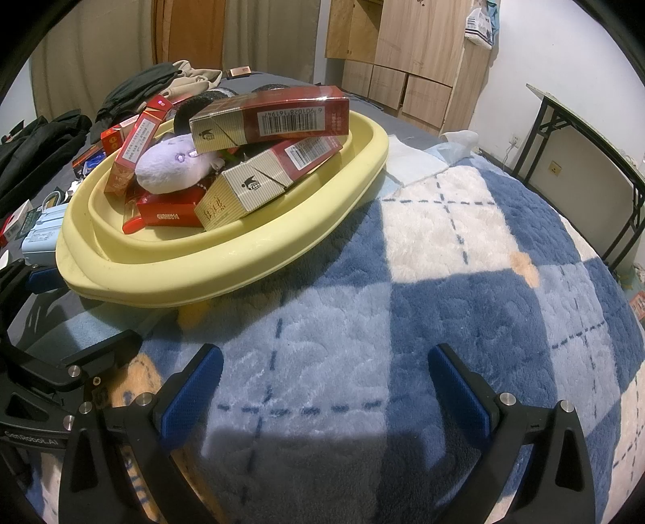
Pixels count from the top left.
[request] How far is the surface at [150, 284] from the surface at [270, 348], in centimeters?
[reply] Around 6 centimetres.
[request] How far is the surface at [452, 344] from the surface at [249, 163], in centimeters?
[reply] Around 16 centimetres.
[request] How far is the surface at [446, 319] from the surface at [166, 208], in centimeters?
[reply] Around 21 centimetres.
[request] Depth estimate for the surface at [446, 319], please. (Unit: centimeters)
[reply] Around 13 centimetres.
